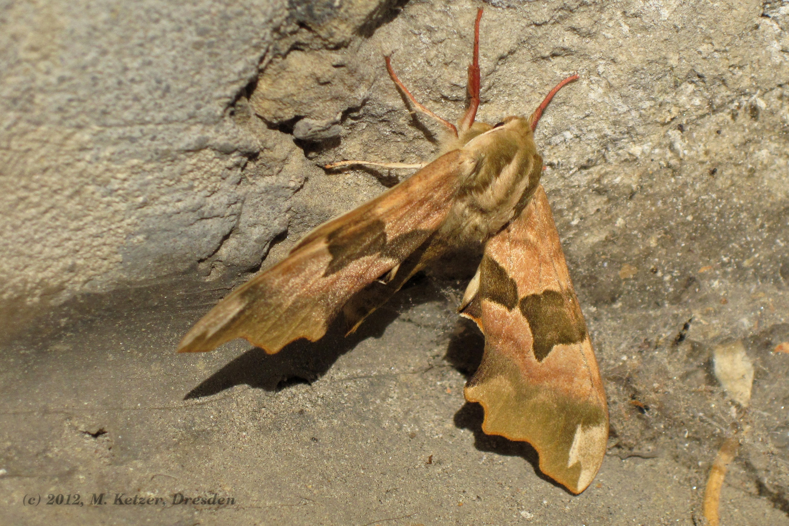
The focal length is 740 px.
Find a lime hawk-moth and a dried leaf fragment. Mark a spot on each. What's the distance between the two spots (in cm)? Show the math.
Lime hawk-moth: at (498, 297), depth ≈ 8.4 cm
Dried leaf fragment: at (735, 370), depth ≈ 8.8 cm
Difference across the image ≈ 3.0 cm
Depth difference = 8.8 - 8.4 = 0.4 cm
Straight-line distance = sqrt(difference across the image^2 + depth difference^2) = sqrt(3.0^2 + 0.4^2) = 3.0 cm
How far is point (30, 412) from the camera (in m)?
0.070
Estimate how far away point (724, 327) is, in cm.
8.9
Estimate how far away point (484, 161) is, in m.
0.076
